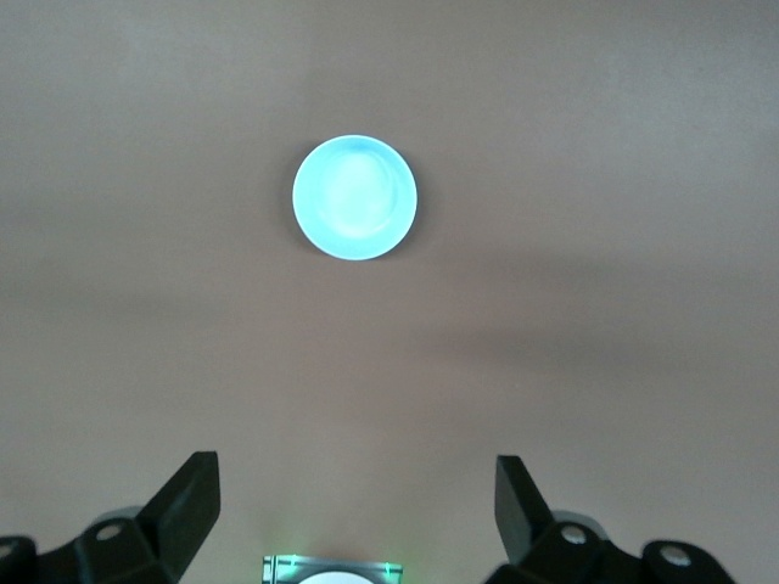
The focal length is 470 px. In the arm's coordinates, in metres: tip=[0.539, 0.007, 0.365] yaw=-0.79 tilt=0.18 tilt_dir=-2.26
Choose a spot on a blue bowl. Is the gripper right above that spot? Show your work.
Blue bowl: pixel (356, 187)
Going straight down, the gripper lands at: (372, 254)
Offset right in the picture ≈ -0.016 m
Offset up in the picture ≈ 0.066 m
Picture right, in the arm's axes = (cos(yaw), sin(yaw)) = (cos(-0.79), sin(-0.79)) = (0.704, -0.710)
Picture up, in the arm's axes = (-sin(yaw), cos(yaw)) = (0.710, 0.704)
Move = offset right * picture right + offset up * picture up = -0.016 * (0.704, -0.710) + 0.066 * (0.710, 0.704) = (0.036, 0.058) m
Target = tip + move = (0.539, 0.007) + (0.036, 0.058) = (0.575, 0.065) m
Distance to move = sqrt(0.036^2 + 0.058^2) = 0.068 m
Lined up (within 0.02 m)? 0.068 >= 0.02, so no
